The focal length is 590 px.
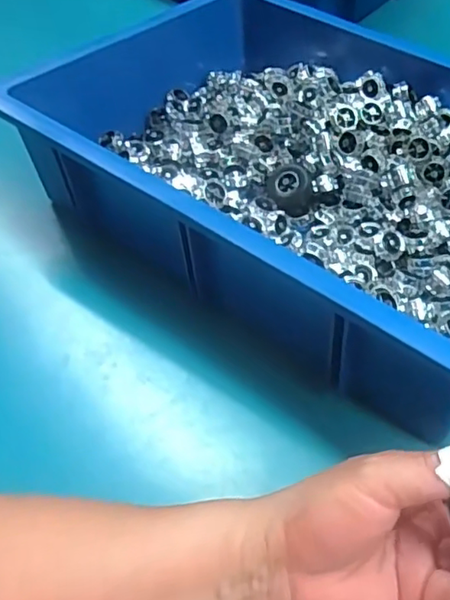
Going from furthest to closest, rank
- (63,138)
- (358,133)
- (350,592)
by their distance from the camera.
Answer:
1. (358,133)
2. (63,138)
3. (350,592)

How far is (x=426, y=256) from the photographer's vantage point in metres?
0.44

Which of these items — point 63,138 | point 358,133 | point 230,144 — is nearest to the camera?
point 63,138

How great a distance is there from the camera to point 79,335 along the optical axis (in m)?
1.87

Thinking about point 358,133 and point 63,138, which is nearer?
point 63,138

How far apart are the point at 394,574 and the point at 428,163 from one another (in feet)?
1.10

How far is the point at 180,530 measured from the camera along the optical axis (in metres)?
0.31

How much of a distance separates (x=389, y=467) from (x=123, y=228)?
303 millimetres

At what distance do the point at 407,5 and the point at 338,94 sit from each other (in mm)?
433

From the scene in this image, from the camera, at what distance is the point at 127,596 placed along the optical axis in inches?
11.53

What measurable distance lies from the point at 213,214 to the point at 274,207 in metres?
0.14

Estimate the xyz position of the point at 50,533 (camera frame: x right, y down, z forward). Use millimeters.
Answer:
(-78, 108, 313)

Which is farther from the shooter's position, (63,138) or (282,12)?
(282,12)

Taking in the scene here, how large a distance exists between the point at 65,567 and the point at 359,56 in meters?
0.51

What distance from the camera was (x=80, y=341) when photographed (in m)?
1.85

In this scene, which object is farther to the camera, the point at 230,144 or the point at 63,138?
the point at 230,144

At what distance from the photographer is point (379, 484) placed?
0.896ft

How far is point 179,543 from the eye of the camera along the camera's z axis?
30.1cm

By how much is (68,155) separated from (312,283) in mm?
224

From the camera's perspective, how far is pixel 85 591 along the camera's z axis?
293mm

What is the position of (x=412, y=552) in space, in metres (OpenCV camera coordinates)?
(0.096, 0.124, 0.294)

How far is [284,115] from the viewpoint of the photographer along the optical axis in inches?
21.41

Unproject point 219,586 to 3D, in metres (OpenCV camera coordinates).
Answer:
(0.001, 0.130, 0.292)
